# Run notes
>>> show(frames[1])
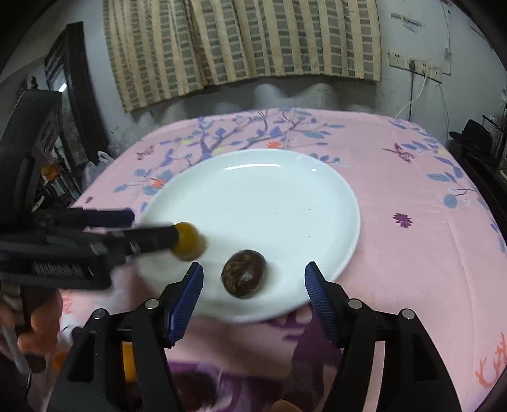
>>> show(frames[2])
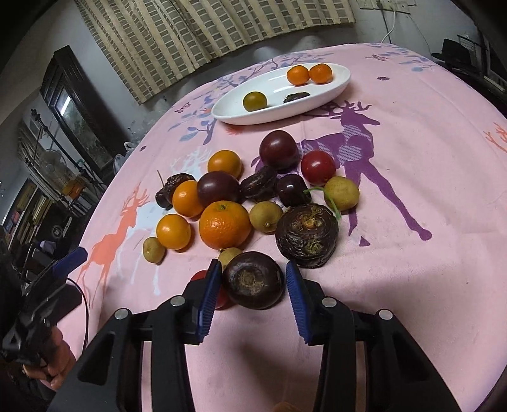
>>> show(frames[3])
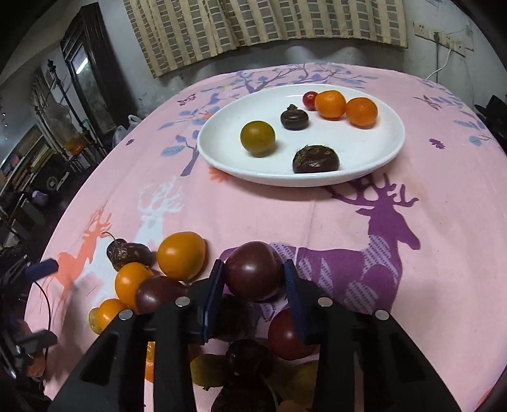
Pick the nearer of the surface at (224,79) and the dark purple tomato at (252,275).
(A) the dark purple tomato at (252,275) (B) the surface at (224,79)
(A) the dark purple tomato at (252,275)
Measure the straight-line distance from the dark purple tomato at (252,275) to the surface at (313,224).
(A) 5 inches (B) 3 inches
(B) 3 inches
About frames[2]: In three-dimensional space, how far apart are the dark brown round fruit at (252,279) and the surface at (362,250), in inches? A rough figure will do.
3 inches.
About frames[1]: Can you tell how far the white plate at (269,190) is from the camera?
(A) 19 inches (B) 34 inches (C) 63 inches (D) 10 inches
(D) 10 inches
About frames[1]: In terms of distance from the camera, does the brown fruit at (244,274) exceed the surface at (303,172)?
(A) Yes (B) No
(B) No
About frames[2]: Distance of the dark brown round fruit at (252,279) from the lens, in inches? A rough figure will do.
4 inches.
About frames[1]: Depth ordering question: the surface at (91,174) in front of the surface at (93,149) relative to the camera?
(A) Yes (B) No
(A) Yes
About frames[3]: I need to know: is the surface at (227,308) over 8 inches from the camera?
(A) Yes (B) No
(B) No
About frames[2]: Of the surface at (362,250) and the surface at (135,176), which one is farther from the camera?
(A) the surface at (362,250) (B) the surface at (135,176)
(B) the surface at (135,176)
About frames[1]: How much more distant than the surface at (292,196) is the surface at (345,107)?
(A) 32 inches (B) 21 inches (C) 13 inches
(B) 21 inches
